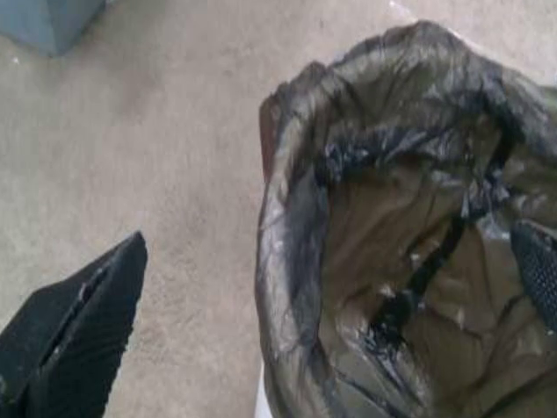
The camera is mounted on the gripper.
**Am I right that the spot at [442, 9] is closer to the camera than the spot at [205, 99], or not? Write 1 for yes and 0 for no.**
0

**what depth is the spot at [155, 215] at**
about 48.3cm

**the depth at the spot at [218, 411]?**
about 40.0cm

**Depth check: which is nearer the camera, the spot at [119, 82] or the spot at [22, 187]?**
the spot at [22, 187]

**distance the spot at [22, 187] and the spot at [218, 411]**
about 28.2cm

